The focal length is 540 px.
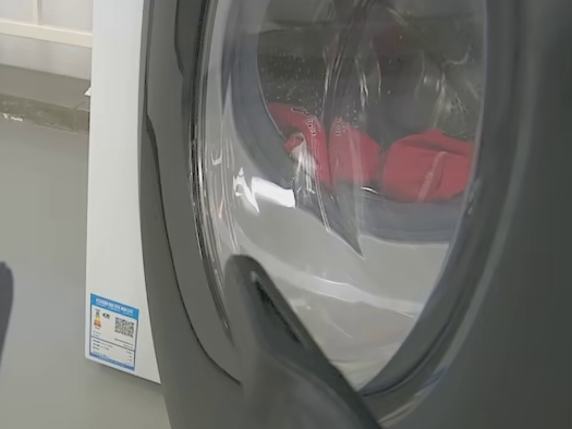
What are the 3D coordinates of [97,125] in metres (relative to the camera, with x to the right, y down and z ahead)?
(-0.187, -0.087, 0.506)

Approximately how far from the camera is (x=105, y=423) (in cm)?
61.8

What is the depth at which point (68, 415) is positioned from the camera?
0.612 metres

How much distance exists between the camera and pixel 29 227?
0.908 metres

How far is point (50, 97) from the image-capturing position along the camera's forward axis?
1.211 metres

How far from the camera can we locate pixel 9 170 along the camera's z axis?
106.4 centimetres

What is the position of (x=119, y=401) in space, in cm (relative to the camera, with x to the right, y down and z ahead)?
(-20.7, 24.1, 65.1)

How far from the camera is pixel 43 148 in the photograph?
1174mm

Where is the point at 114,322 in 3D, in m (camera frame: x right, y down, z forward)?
(-0.206, 0.137, 0.628)

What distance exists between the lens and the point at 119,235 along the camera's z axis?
56.4cm

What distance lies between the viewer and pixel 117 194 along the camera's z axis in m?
0.537

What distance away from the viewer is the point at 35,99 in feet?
3.923
